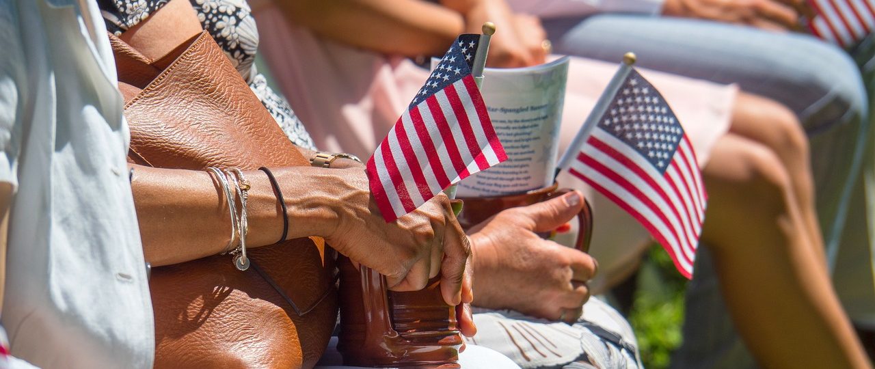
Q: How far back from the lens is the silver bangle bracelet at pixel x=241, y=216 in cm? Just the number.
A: 100.8
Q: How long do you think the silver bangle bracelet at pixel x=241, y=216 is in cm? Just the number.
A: 7.3
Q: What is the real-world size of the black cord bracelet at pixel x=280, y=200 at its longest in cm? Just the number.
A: 5.5
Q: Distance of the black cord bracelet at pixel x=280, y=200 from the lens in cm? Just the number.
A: 103.1
